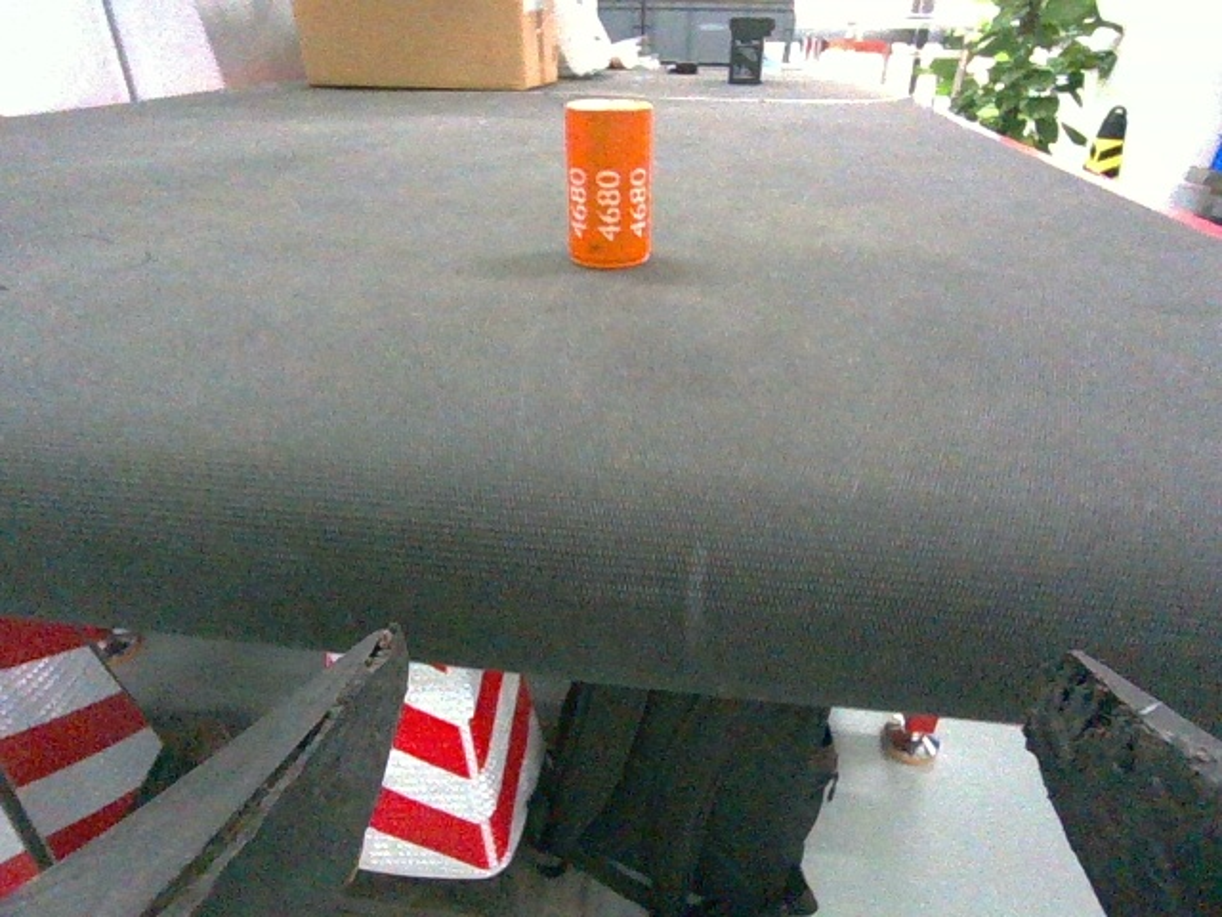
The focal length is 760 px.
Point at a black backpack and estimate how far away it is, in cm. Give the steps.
Location: (680, 797)
Edge pixels: (537, 791), (814, 819)
Apparent size = √((814 − 537)² + (819 − 791)²) = 278 px
True size ≈ 33.4 cm
Depth = focal length × true size / apparent size = 760 × 33.4 / 278 = 91.3 cm
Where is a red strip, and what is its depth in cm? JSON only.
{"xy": [52, 746], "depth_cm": 80.0}
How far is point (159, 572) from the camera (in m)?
0.257
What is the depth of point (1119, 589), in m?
0.219
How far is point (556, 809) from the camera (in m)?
0.898
